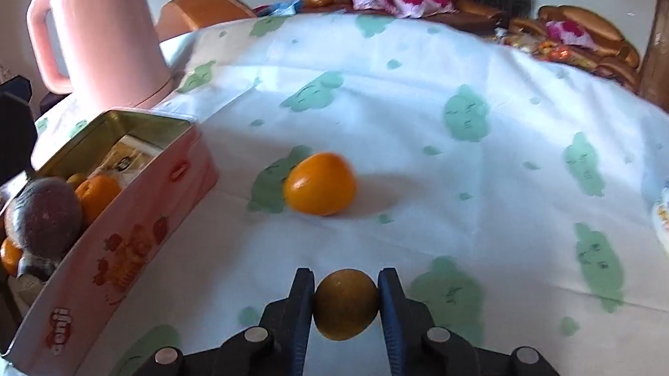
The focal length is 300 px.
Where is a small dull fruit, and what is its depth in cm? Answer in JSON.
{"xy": [346, 312], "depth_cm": 10.4}
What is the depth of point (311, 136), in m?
0.23
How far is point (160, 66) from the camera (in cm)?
30.6
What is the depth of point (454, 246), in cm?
15.7
